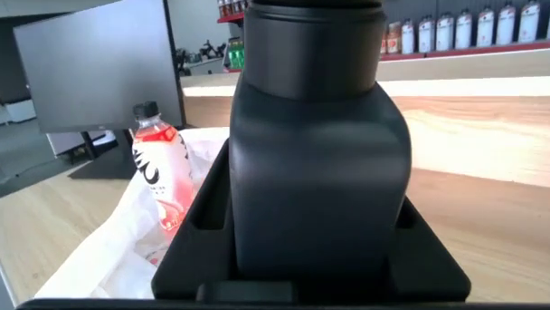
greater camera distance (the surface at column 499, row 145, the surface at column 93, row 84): The surface at column 93, row 84
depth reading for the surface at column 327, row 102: 6.4 cm
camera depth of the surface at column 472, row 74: 33.2 cm
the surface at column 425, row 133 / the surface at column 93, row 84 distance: 73.0 cm
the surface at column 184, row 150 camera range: 39.3 cm
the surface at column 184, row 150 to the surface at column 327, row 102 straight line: 35.4 cm
